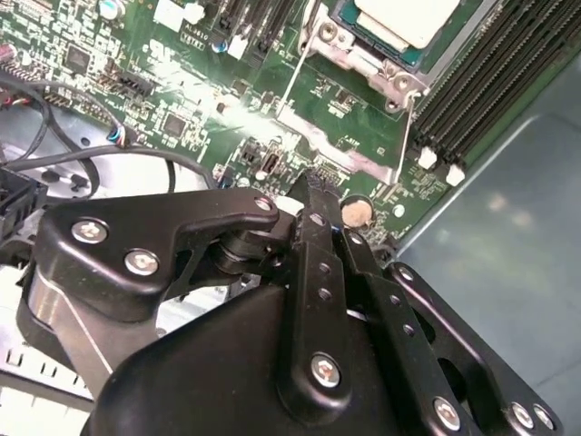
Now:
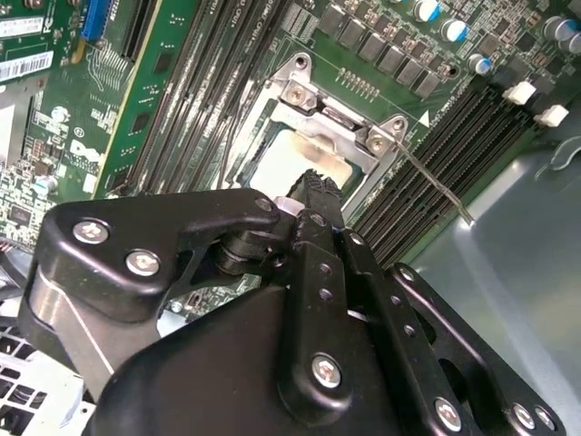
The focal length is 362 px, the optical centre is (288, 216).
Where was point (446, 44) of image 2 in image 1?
out of view
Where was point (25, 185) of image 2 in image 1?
[87, 15]
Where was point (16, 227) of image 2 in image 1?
[71, 76]
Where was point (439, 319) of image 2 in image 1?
on the gripper
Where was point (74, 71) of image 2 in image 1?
out of view
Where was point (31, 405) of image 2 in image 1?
hidden
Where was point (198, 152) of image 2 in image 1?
out of view
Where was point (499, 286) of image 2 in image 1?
out of view
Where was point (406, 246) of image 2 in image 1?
[515, 93]
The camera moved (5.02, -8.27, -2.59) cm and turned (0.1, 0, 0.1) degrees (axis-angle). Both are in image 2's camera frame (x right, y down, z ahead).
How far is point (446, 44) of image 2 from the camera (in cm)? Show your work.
In image 1: out of view, so can't triangulate
Depth by eye ≈ 15.7 cm
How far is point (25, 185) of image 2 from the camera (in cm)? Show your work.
In image 1: (87, 15)
Lens distortion: small
With the camera's turn undone = (87, 15) rotated by (-0.1, 0, -0.1) degrees = (87, 16)
Disparity in y = 16 - 185 = -169 px
Pixels from centre = 16 - 216 = -200 px
Depth = (focal length · move down - pixels from centre · move ahead) / disparity = (362 · (-8.27) - (-200) · (-2.59)) / (-169) = (-2993.74 - 518) / (-169) = -3511.74 / (-169) = 20.8 cm
